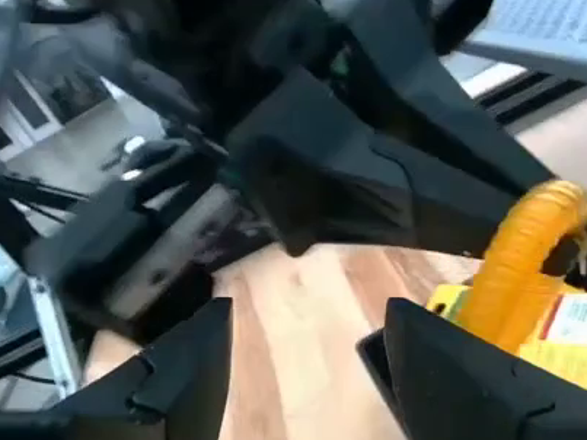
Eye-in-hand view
- the yellow card packet at pixel (584, 337) or the point at (2, 190) nearer to camera
- The yellow card packet at pixel (584, 337)
- the point at (548, 290) or the point at (57, 364) nearer to camera
- The point at (548, 290)
- the point at (255, 163) or the point at (347, 98) nearer to camera
- The point at (255, 163)
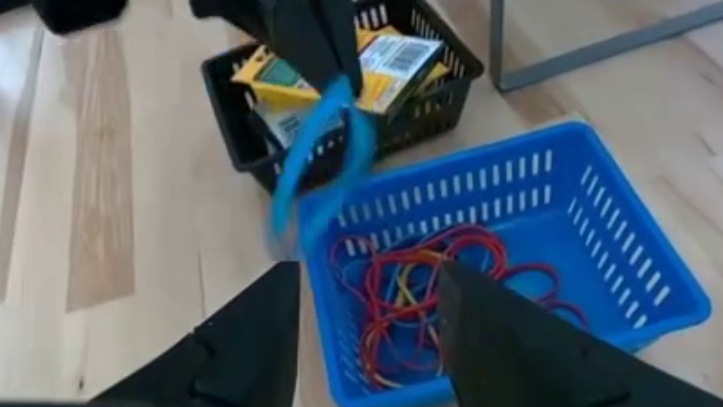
- the point at (2, 130) or the point at (375, 317) nearer to camera
- The point at (375, 317)
- the point at (417, 72) or the point at (462, 371) nearer to camera
- The point at (462, 371)
- the point at (370, 215) or the point at (238, 139) nearer to camera
- The point at (370, 215)
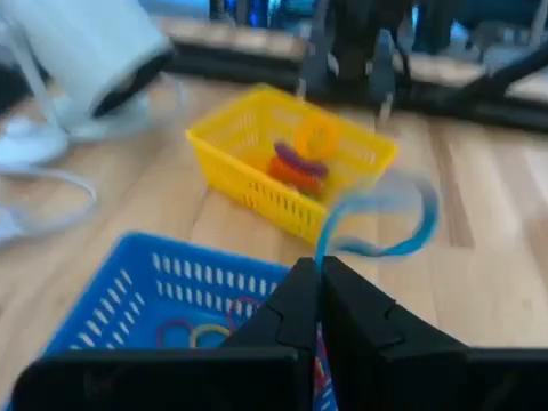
- the yellow bin at pixel (296, 160) or the point at (258, 301) nearer to camera
- The point at (258, 301)
- the point at (378, 332) or the point at (344, 259) nearer to camera
- The point at (378, 332)
- the point at (94, 200) or the point at (50, 341) nearer to camera
- The point at (50, 341)
